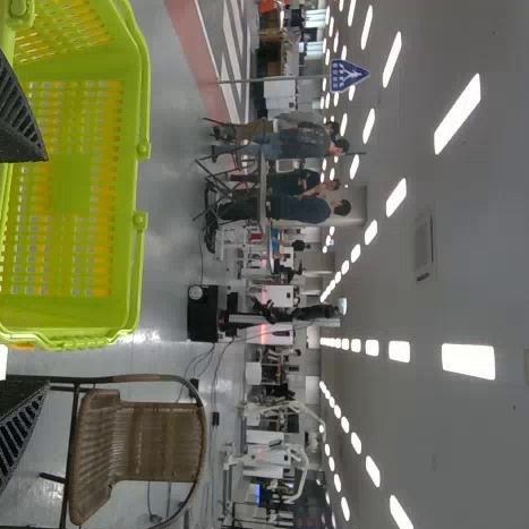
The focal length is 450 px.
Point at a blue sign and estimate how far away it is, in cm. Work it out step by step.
Pixel: (348, 75)
Edge pixels: (330, 75), (368, 75)
Apparent span = 368 − 330 = 38 px
Real span ≈ 50.0 cm
Distance from the camera = focal length × real span ÷ apparent span = 450 × 50.0 ÷ 38 = 592.1 cm
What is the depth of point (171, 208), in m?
4.09
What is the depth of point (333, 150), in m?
5.79
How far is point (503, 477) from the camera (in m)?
3.48
